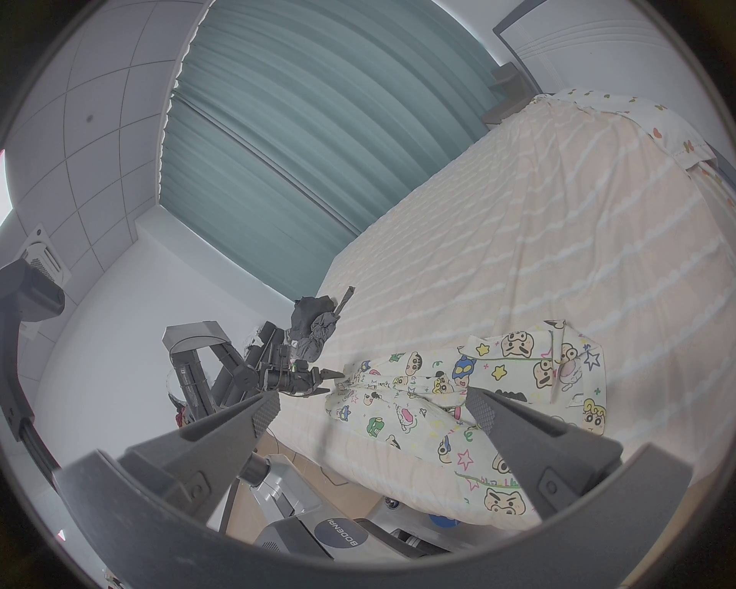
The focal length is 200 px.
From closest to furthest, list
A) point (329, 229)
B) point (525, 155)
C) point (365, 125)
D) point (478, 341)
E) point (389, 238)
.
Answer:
point (478, 341), point (525, 155), point (389, 238), point (365, 125), point (329, 229)

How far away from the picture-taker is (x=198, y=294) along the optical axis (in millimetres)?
2062

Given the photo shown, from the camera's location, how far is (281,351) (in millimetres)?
477

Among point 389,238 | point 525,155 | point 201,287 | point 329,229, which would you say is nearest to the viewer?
point 525,155

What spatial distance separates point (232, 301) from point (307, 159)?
1.979 m

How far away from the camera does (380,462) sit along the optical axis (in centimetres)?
32.6

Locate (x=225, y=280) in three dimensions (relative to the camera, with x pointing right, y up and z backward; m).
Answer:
(-1.875, 0.193, -2.280)

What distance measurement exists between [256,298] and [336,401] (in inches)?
96.62

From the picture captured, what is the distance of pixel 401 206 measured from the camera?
3.995 feet

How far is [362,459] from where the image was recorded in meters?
0.360

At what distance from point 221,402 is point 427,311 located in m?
2.531

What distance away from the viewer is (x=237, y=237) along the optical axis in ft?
6.890

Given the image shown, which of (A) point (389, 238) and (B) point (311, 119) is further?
(B) point (311, 119)

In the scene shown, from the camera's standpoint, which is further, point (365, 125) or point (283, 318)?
point (283, 318)

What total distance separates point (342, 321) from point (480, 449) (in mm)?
726

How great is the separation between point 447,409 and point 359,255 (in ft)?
3.543

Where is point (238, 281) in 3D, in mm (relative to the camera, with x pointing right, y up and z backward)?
(-1750, 182, -2389)

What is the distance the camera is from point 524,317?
0.923 ft

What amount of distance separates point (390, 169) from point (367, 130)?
342 mm

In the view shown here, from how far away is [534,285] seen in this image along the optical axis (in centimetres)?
29.1

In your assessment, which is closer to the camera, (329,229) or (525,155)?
(525,155)

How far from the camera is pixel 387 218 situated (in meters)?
1.280

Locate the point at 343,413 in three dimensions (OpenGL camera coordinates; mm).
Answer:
(-60, -299, -451)
